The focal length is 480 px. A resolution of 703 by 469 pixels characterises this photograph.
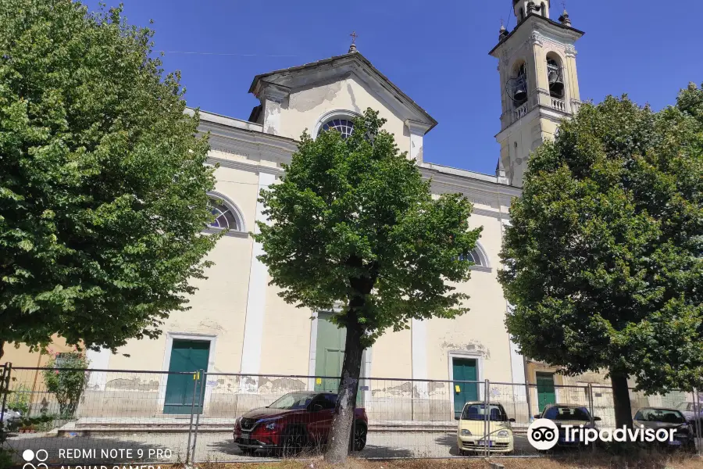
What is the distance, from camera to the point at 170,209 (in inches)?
308

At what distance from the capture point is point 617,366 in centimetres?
1005

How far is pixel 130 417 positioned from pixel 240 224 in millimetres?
7146

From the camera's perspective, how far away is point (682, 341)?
9.54 metres

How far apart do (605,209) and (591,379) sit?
12535 millimetres

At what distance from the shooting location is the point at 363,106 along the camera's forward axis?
65.2 ft

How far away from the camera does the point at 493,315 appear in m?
19.4

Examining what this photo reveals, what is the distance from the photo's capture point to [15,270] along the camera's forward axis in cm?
638

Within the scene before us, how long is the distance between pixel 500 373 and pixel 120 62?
1661 cm

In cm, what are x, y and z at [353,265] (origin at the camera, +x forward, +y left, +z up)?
(995, -4, -63)

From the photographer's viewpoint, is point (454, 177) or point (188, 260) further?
point (454, 177)

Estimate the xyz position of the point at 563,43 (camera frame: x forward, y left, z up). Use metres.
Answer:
(26.69, -11.69, 10.53)

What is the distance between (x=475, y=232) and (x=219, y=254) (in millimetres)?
9290

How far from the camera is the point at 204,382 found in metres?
9.02

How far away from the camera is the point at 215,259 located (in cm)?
1587

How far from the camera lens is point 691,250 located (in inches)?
427

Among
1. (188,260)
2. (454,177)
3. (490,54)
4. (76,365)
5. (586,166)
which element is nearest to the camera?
(188,260)

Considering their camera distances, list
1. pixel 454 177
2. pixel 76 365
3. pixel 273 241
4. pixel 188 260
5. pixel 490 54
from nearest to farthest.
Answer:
1. pixel 188 260
2. pixel 273 241
3. pixel 76 365
4. pixel 454 177
5. pixel 490 54

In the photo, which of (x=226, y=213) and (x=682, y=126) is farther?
(x=226, y=213)

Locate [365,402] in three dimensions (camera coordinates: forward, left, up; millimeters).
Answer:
(15641, -467, -5412)

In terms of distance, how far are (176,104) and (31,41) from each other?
3.14 m

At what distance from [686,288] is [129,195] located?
10899mm

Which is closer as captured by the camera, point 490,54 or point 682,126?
point 682,126
